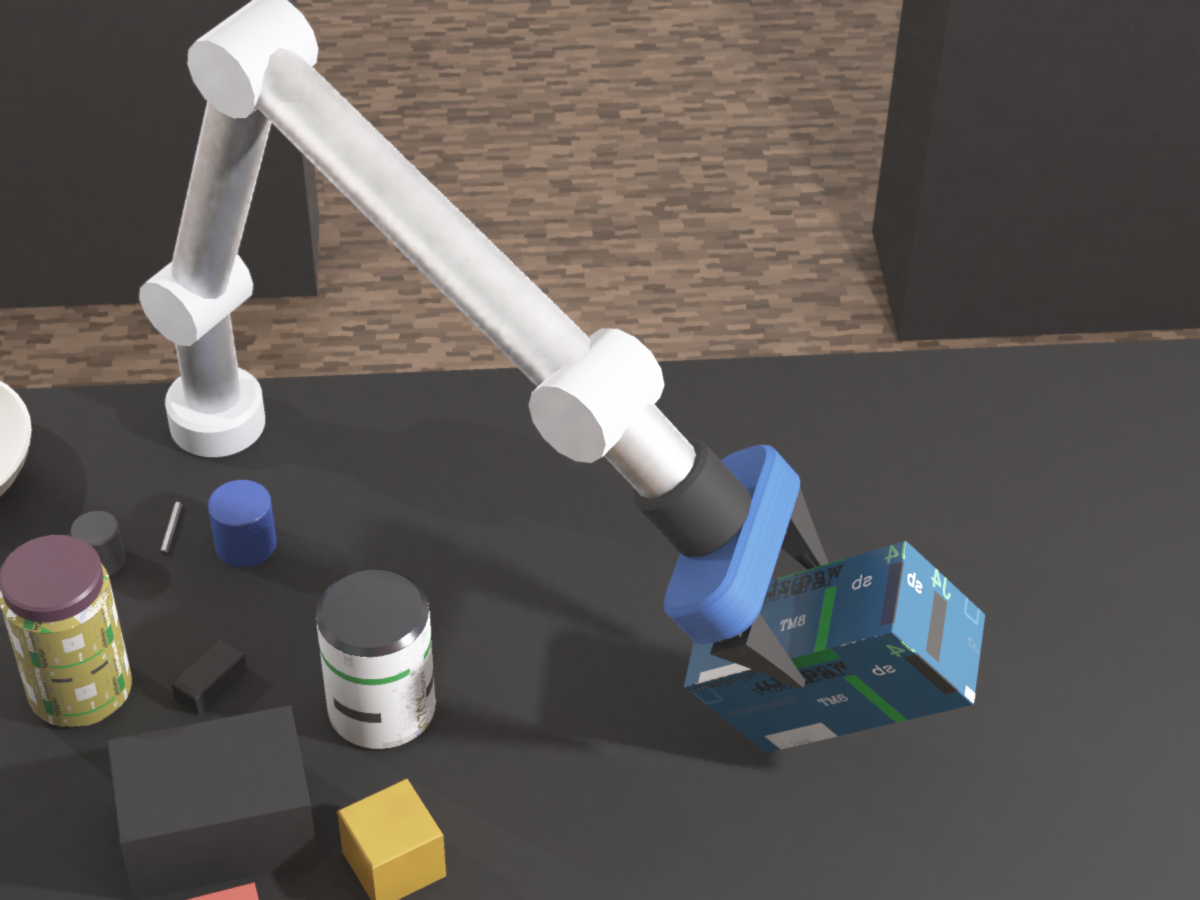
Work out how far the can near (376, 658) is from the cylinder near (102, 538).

0.27 m

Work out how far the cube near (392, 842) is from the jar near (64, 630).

0.26 m

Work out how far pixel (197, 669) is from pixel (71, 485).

0.22 m

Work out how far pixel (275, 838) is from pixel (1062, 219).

1.68 m

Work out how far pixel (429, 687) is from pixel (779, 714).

0.24 m

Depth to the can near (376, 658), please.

1.44 m

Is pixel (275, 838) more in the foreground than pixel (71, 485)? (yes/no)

yes

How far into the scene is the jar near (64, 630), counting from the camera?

1.44 m

